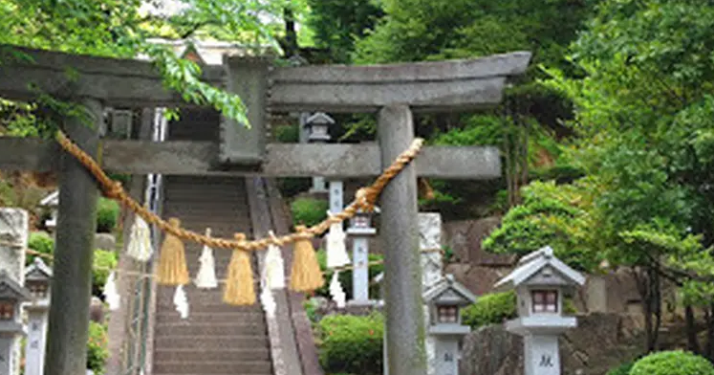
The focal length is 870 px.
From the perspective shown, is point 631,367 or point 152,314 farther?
point 152,314

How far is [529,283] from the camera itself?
10.0m

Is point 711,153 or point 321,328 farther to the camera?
point 321,328

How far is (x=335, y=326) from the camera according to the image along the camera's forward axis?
647 inches

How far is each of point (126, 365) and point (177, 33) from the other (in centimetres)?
712

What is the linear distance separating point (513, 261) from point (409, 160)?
452 inches

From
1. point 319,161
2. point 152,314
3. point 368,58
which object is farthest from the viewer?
point 368,58

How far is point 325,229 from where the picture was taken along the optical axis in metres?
8.41

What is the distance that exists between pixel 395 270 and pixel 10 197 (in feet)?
51.0

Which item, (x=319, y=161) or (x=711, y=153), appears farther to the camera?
(x=711, y=153)

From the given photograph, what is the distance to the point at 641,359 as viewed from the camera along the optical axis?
1040cm

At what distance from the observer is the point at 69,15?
6.94 meters

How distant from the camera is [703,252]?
32.2 ft

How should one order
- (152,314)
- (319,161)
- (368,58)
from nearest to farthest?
(319,161) → (152,314) → (368,58)

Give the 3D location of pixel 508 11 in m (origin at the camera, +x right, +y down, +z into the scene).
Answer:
(3.42, -4.01, 19.90)

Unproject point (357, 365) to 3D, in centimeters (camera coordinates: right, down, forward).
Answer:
(1, 321, 1562)

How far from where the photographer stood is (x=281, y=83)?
8503 millimetres

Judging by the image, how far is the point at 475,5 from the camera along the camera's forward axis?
20183 millimetres

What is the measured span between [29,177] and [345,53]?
1002 cm

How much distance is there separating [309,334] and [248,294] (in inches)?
334

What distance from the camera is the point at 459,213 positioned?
22120mm

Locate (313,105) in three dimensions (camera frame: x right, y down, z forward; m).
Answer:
(-0.43, -0.81, 8.54)

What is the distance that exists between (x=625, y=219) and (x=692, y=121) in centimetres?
139
